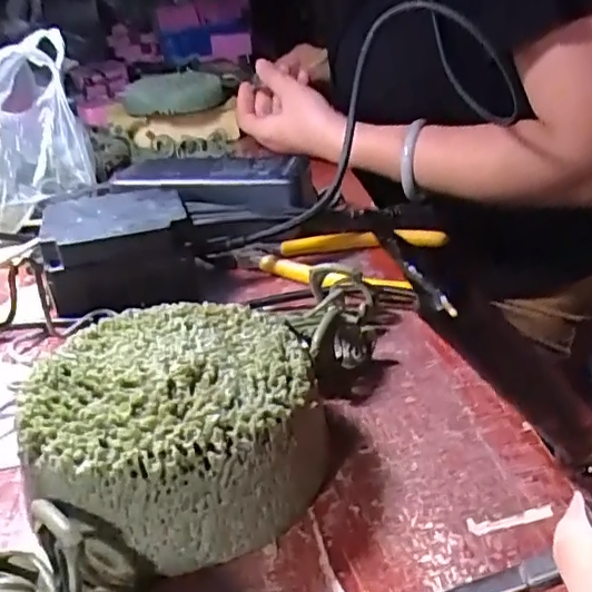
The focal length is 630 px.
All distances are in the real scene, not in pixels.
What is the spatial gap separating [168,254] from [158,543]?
0.588 feet

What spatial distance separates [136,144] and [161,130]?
0.098 feet

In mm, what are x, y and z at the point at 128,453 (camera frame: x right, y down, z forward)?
(-50, 47, 187)

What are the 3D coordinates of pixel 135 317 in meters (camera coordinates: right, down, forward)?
(-0.064, 0.009, 0.253)

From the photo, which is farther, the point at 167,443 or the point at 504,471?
the point at 504,471

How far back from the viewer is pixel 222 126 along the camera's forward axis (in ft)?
2.232

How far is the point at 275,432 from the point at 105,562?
0.065 meters

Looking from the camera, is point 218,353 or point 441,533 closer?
point 441,533

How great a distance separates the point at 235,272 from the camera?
39.5 centimetres

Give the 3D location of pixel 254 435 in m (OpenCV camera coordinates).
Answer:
(-0.013, 0.043, 0.195)

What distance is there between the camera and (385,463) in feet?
0.769

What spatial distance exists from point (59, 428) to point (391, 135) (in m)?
0.425

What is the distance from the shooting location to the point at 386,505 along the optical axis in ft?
0.711

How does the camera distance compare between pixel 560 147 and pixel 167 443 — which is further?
pixel 560 147

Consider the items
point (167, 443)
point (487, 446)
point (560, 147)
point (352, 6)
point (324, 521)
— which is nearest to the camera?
point (167, 443)

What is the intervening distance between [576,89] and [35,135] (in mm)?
397

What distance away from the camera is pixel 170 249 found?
0.340 m

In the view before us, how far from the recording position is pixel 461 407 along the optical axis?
26.0 cm

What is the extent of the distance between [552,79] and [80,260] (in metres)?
0.356

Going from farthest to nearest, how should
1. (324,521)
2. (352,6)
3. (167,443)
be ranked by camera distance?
(352,6), (324,521), (167,443)

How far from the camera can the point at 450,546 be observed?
0.199 meters

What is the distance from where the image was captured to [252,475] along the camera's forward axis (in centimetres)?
19.6

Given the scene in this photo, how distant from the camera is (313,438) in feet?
0.739
